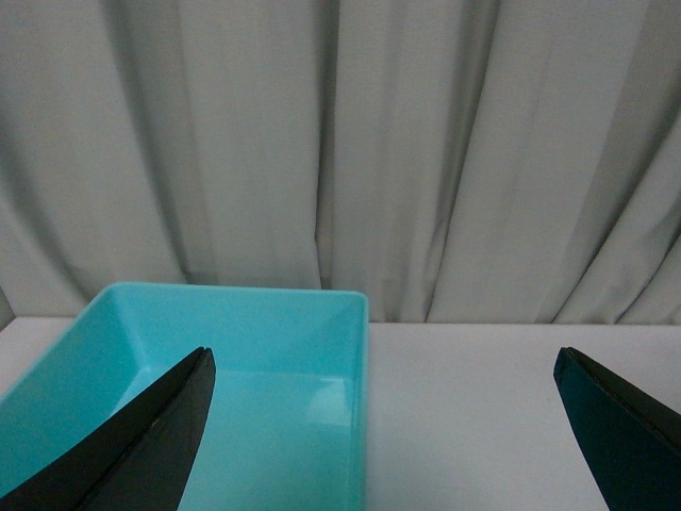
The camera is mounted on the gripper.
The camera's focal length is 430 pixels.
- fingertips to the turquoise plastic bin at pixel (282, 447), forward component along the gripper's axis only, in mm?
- 159 mm
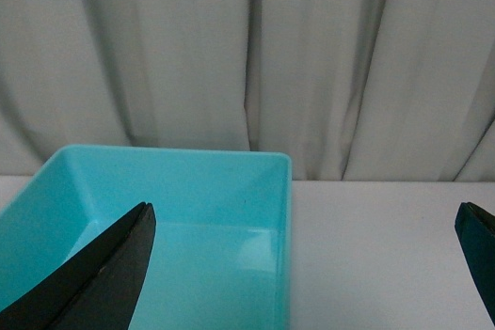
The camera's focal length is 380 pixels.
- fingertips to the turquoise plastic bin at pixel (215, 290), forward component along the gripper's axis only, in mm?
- 159 mm
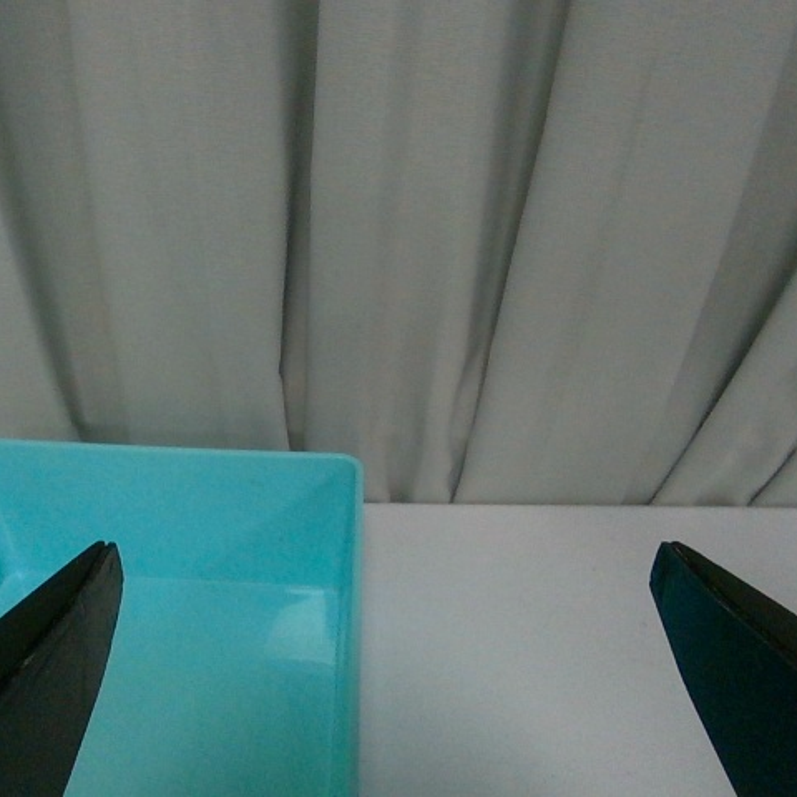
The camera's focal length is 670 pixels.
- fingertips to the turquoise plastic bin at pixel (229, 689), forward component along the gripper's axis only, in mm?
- 165 mm
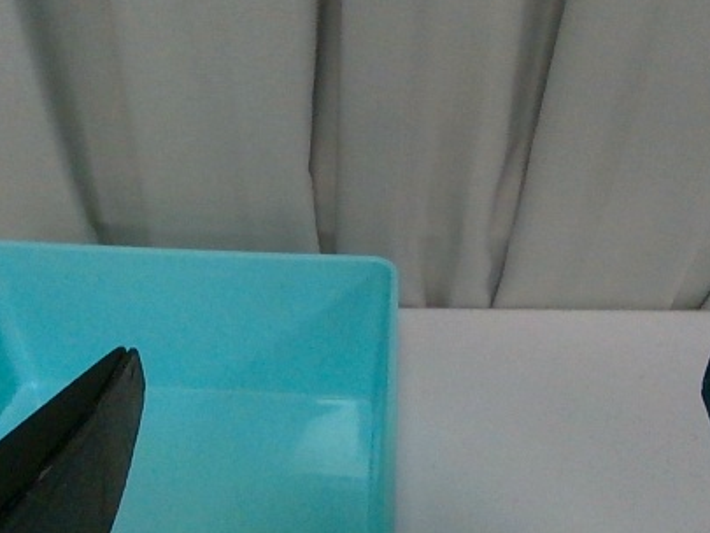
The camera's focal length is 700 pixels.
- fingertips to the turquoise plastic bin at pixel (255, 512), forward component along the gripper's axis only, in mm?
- 159 mm
